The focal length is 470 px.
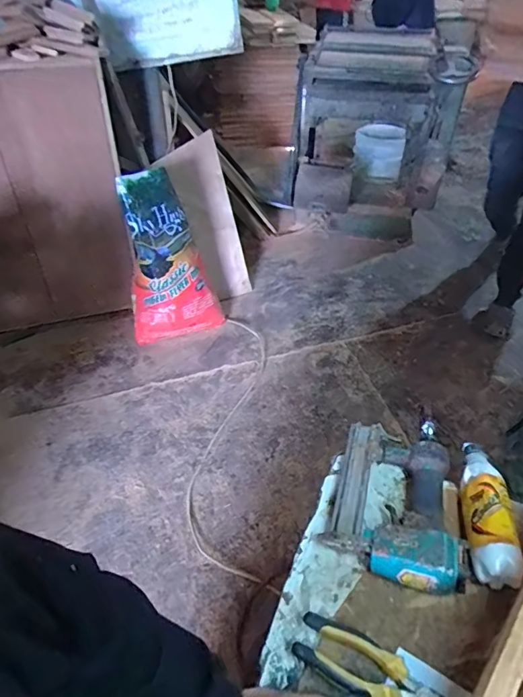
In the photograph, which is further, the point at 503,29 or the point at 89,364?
the point at 89,364

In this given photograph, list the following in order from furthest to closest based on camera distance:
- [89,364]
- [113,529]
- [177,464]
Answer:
[89,364] > [177,464] > [113,529]

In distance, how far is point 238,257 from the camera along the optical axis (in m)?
2.261

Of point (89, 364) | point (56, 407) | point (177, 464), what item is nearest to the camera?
point (177, 464)

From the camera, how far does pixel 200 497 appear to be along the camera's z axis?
152.1 centimetres

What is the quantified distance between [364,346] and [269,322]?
1.452ft

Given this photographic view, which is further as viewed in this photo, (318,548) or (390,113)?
(390,113)

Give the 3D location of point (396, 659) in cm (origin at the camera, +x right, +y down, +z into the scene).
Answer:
(14.4, 33.3, 50.4)

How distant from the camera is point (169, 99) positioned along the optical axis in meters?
2.237

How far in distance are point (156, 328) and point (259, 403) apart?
57.6 cm

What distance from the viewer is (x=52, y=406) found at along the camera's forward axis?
1.808m

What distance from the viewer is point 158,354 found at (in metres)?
2.025

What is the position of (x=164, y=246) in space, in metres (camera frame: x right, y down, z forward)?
(-0.389, -0.411, 1.891)

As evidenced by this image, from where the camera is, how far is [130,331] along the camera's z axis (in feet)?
7.175

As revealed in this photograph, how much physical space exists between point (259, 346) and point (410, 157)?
1425 millimetres

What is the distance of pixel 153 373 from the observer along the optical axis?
193.5 cm

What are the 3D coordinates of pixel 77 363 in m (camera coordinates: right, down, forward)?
(-0.789, 0.065, 2.024)

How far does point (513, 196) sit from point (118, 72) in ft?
5.847

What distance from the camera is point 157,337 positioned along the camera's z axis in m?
2.046

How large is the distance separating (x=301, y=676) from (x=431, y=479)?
0.928 ft

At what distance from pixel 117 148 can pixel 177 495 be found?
148.4 centimetres

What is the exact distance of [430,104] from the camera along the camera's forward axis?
2.258 m
